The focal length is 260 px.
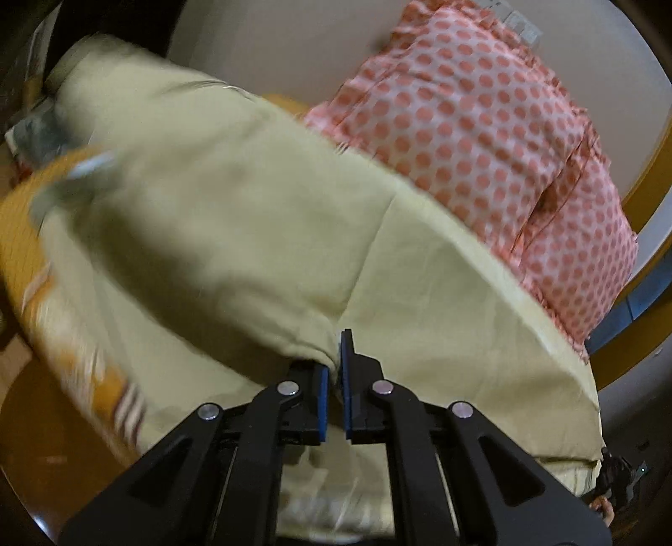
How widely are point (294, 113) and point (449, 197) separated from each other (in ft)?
1.068

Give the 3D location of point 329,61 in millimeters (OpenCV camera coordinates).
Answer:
(-12, -471, 425)

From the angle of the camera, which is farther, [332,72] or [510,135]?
[332,72]

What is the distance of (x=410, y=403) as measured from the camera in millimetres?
64

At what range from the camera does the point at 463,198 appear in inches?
16.19

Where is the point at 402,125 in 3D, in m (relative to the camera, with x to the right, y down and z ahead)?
(0.115, -0.254, 0.374)

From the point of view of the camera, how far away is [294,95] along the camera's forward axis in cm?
49.0

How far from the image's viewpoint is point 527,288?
42.9 cm

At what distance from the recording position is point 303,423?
0.063 m

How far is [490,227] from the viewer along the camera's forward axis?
0.424 m

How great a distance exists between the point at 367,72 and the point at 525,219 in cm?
44.3

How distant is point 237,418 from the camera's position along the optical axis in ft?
0.210

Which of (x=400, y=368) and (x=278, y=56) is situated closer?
(x=400, y=368)

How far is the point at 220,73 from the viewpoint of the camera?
478mm

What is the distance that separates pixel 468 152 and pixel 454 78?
0.476 ft

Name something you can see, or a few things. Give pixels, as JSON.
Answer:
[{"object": "khaki pants", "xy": [235, 219]}, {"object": "bed", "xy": [482, 336]}]

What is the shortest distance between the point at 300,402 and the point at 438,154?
0.442 m

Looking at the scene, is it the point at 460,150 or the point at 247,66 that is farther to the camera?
the point at 247,66
